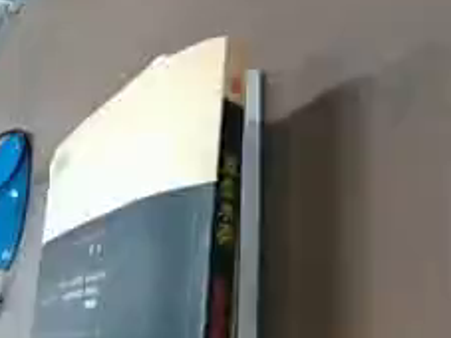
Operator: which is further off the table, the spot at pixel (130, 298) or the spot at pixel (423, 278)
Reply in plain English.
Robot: The one that's higher is the spot at pixel (130, 298).
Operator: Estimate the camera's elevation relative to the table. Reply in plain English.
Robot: The camera is 14.5 cm above the table.
